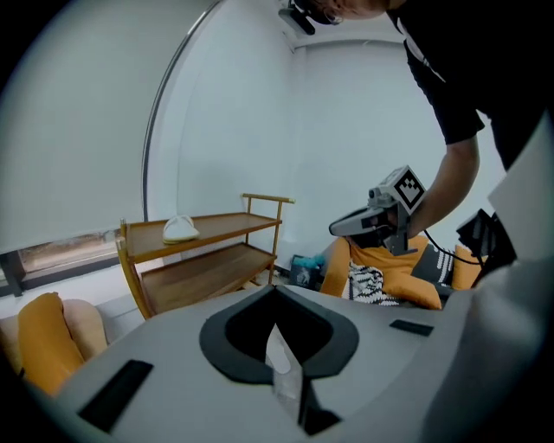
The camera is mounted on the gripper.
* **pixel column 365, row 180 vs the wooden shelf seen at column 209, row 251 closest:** wooden shelf seen at column 209, row 251
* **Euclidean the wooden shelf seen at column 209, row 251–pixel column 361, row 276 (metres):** 0.925
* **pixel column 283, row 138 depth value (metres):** 1.108
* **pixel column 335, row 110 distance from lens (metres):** 0.938
